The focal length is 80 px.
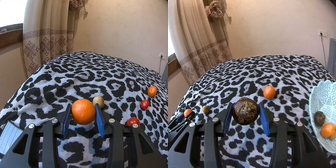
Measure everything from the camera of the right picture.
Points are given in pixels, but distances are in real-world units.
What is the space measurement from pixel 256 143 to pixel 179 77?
849mm

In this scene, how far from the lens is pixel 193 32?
0.498 meters

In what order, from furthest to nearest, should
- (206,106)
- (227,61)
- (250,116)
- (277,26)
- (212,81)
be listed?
(277,26)
(227,61)
(212,81)
(206,106)
(250,116)

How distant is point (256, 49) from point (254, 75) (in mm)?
915

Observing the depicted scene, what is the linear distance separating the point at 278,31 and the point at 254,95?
1033mm

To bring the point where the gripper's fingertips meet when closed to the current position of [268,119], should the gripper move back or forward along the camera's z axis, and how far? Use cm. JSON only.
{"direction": "back", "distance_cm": 5.3}

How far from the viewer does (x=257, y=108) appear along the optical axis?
0.346 ft

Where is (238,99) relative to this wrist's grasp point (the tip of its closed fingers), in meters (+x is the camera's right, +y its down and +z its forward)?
(-0.036, 0.015, 0.134)

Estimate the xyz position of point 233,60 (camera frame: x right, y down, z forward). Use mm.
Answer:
(-124, -164, 525)

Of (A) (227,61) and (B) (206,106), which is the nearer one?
(B) (206,106)

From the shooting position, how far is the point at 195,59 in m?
0.572

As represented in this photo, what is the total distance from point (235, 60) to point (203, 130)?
0.511 m

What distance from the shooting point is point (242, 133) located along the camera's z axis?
17.1cm

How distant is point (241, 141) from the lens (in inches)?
6.08

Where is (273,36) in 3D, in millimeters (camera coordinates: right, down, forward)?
(307, -659, 936)

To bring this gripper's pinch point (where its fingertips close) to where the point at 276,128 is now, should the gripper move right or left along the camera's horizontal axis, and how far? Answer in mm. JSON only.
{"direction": "right", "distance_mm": 34}

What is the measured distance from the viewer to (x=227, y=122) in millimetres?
78

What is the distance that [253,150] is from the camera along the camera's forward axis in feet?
0.440

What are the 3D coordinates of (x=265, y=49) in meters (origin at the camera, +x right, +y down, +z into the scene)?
(0.205, -0.504, 1.093)

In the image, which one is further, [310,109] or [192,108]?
[192,108]

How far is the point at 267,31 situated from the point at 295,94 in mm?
1019

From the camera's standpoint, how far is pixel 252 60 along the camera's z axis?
0.466 metres

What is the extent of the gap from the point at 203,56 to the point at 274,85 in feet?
2.454

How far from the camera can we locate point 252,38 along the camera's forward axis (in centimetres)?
103.1

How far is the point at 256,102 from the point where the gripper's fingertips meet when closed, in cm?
11.8

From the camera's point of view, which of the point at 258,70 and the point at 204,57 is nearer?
the point at 258,70

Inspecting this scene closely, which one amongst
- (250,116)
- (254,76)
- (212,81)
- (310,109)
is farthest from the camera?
(212,81)
